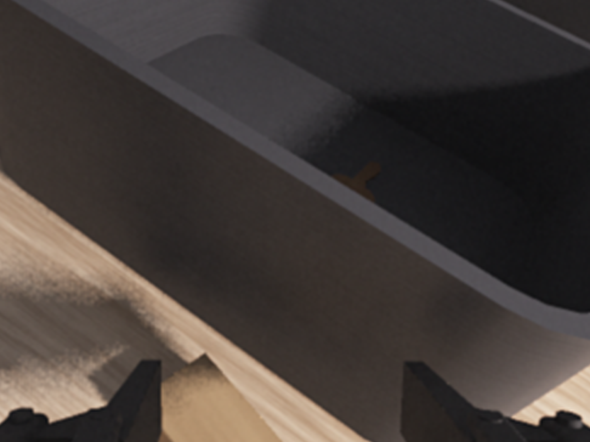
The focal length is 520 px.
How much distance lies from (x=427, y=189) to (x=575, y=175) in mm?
71

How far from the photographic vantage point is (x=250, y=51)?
1.114 ft

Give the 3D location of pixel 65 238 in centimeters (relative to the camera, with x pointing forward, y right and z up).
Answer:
(20.4, -9.3, -0.7)

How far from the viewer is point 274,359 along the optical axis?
0.187 metres

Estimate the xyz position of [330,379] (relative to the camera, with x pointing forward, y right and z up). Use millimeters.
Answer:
(176, 12, -54)

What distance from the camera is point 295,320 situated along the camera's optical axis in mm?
169

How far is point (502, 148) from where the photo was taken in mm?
308

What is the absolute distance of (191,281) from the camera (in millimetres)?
187

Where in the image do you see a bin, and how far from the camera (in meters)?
(342,94), 0.336 meters

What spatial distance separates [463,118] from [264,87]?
0.381 feet

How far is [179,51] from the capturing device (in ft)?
1.036

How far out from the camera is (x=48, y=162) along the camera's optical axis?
0.192 meters

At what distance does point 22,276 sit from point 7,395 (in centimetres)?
4.7

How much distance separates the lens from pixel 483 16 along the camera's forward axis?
0.278 metres
